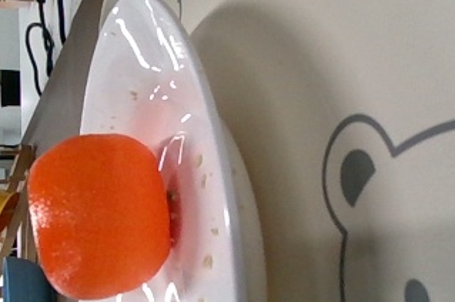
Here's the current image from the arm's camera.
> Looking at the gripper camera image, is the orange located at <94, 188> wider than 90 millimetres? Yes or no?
No
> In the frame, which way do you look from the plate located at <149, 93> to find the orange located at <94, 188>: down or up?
Down
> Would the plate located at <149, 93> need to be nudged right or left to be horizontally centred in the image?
Right
